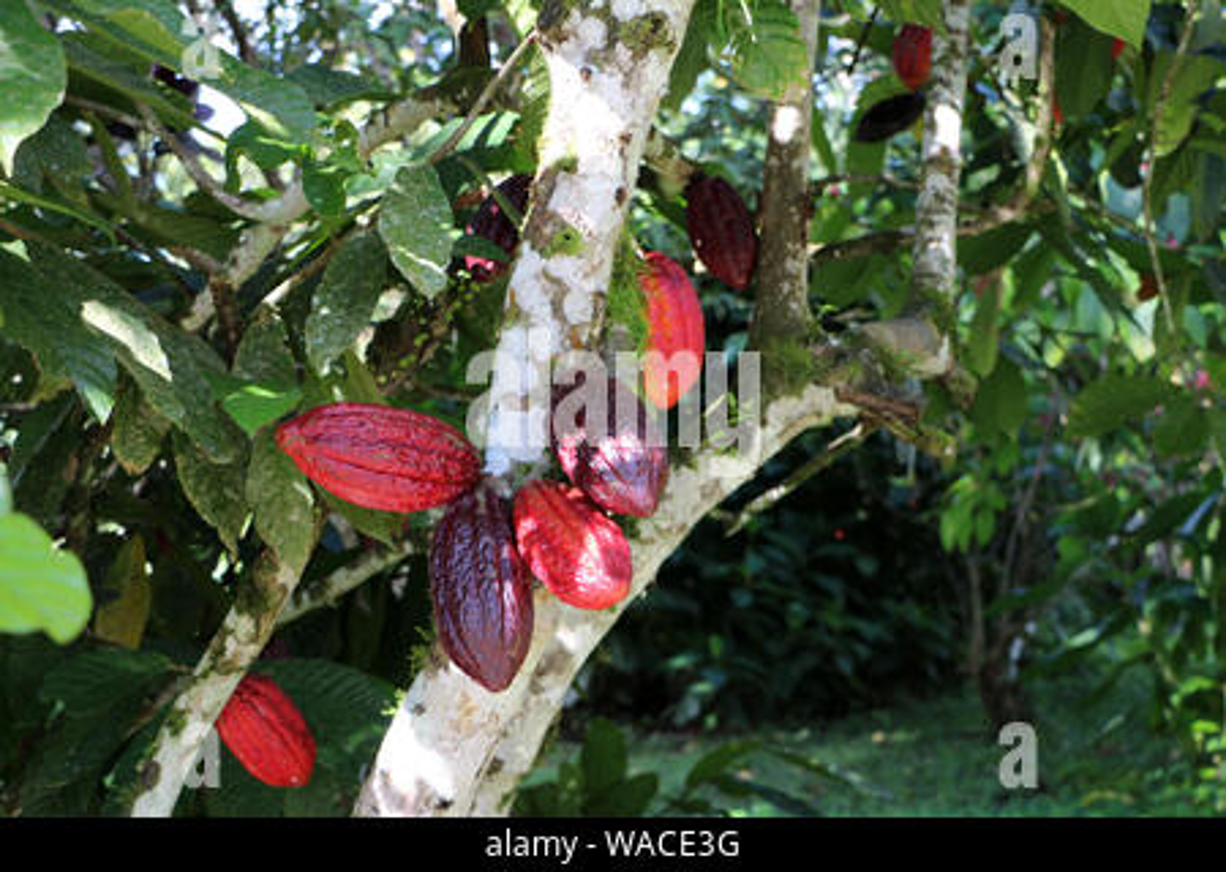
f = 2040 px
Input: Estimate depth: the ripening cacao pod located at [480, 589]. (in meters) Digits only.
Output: 1.5
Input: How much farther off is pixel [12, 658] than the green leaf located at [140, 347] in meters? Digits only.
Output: 0.6
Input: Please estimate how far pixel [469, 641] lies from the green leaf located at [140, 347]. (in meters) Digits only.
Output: 0.4
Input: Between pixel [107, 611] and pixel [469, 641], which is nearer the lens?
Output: pixel [469, 641]
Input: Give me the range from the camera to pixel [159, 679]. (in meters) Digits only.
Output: 2.1
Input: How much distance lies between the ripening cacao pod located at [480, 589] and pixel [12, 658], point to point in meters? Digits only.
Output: 0.8
